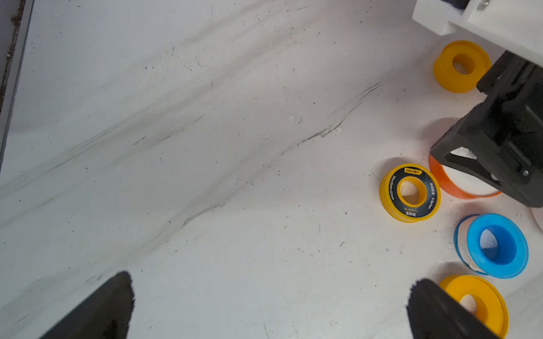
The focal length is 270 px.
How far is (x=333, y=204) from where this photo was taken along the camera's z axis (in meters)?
0.30

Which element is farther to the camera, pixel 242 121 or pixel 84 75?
pixel 84 75

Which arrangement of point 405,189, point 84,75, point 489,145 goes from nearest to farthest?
point 489,145 < point 405,189 < point 84,75

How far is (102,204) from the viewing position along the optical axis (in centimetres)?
31.7

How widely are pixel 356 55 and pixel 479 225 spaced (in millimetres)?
216

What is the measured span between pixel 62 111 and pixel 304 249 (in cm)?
33.0

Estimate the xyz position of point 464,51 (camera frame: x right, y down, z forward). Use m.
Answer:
(0.226, -0.129, 0.300)

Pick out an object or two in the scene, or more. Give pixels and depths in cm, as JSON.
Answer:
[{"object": "black-yellow spool", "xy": [409, 191], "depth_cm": 29.1}]

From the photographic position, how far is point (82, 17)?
0.37 m

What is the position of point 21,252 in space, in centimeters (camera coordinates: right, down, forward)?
(-26.8, 8.2, 31.4)

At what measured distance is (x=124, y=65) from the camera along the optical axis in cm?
34.9

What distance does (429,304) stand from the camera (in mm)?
88

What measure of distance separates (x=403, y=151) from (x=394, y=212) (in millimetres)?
69

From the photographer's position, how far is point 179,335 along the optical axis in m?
0.29

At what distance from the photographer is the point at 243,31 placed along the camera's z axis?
0.34m

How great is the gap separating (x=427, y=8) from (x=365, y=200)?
0.597 ft

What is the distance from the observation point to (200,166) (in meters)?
0.32

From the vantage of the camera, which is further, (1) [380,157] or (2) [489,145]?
(1) [380,157]
